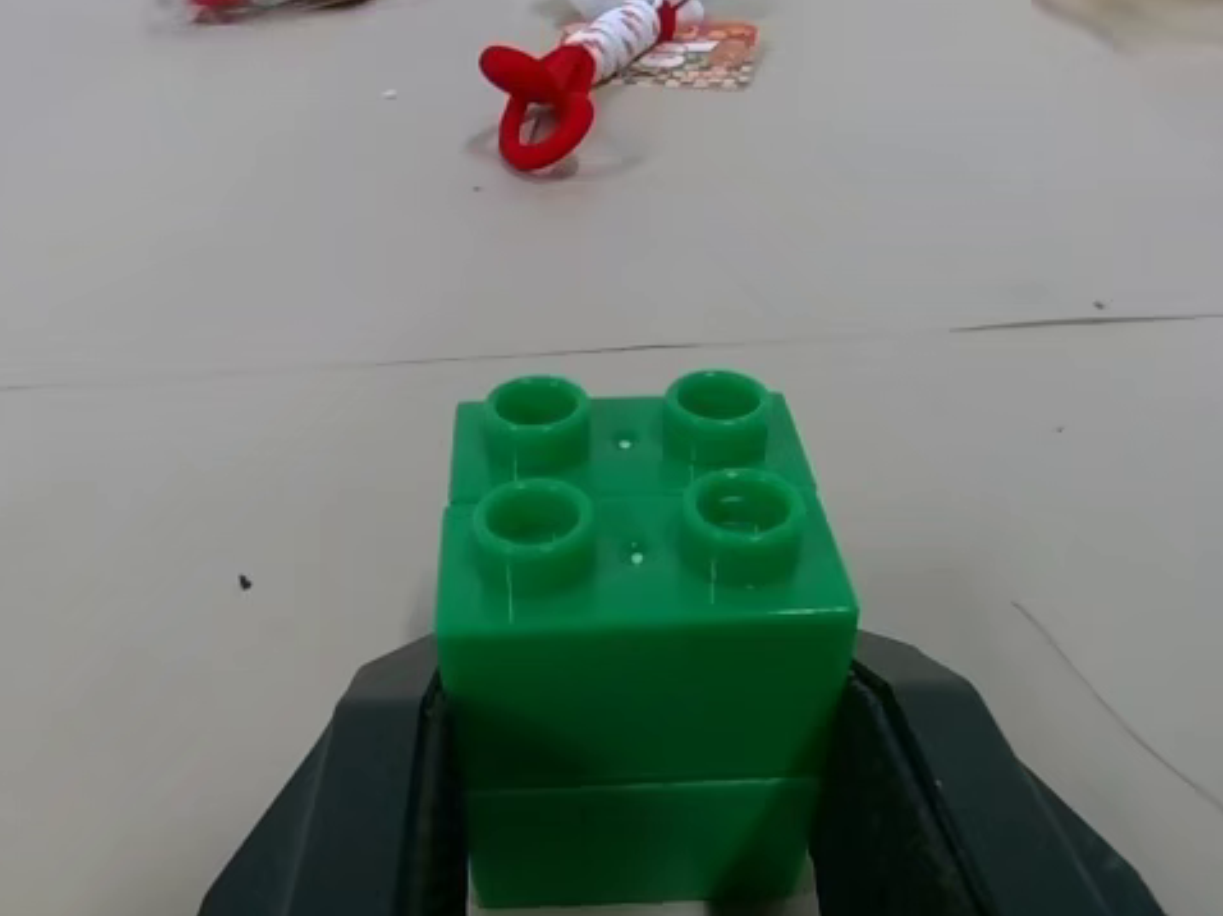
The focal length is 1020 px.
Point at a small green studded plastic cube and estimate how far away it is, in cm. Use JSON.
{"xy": [651, 610], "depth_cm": 7.9}
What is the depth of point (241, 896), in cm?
7.0
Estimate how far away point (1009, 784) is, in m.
0.07
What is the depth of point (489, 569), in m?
0.08
